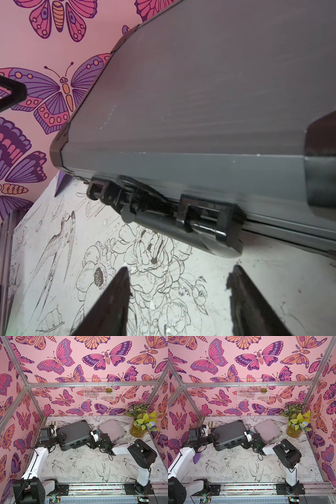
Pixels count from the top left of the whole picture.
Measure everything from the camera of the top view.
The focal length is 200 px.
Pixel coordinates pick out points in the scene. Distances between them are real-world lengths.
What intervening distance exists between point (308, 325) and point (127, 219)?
13.0 cm

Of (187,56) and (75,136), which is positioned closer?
(187,56)

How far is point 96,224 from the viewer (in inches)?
12.07

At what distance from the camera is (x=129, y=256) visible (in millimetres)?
238

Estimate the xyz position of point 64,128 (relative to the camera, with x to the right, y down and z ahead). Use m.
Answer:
(-0.127, -0.046, 0.258)

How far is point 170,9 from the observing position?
0.774 ft

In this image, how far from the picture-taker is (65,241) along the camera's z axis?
33.8cm

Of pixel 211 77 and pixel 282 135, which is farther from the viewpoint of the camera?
pixel 211 77

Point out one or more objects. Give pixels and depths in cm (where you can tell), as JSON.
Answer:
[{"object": "black latch", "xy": [208, 226], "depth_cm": 11.1}, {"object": "handle", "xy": [179, 230]}]

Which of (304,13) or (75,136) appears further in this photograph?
(75,136)

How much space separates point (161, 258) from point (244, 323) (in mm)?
132

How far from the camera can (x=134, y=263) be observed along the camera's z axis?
0.750 feet

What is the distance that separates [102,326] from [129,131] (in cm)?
11.3

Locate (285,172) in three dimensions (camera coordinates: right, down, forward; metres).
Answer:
(0.043, 0.001, 0.072)

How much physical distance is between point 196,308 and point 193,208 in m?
0.095

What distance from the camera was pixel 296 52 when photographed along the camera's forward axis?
0.092 metres

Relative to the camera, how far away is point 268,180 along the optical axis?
78mm

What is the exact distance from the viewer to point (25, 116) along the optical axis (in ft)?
1.667
